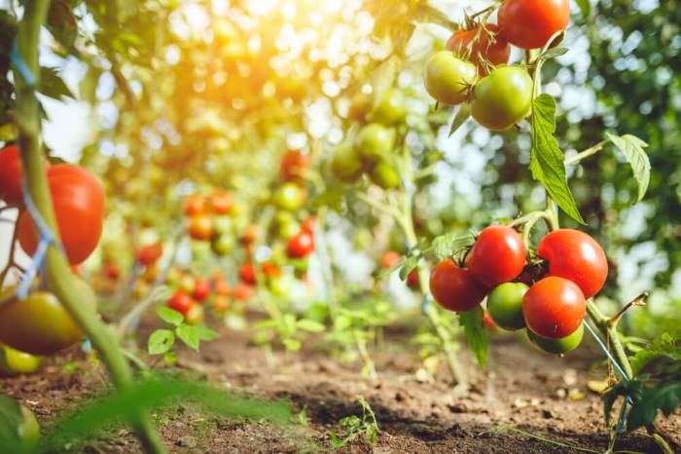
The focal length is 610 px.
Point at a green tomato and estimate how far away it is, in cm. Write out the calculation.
Position in the image: (502, 97)
Endpoints: (480, 123), (525, 70)
Apparent size = √((525 − 480)² + (123 − 70)²) = 70 px
True size ≈ 6.2 cm
Depth = focal length × true size / apparent size = 610 × 6.2 / 70 = 54.0 cm
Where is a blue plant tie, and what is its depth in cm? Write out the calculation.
Position in the image: (41, 245)
Endpoints: (24, 181), (24, 298)
Apparent size = 298 − 181 = 117 px
True size ≈ 7.7 cm
Depth = focal length × true size / apparent size = 610 × 7.7 / 117 = 40.1 cm
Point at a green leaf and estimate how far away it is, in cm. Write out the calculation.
Position in the image: (550, 156)
Endpoints: (535, 97), (580, 223)
Apparent size = √((580 − 535)² + (223 − 97)²) = 134 px
True size ≈ 11.9 cm
Depth = focal length × true size / apparent size = 610 × 11.9 / 134 = 54.2 cm
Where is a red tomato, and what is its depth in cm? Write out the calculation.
Position in the image: (70, 212)
Endpoints: (68, 260), (85, 170)
Apparent size = √((85 − 68)² + (260 − 170)²) = 92 px
True size ≈ 7.1 cm
Depth = focal length × true size / apparent size = 610 × 7.1 / 92 = 47.1 cm
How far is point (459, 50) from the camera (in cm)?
59.4
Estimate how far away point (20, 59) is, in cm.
41.5
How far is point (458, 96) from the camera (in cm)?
58.5
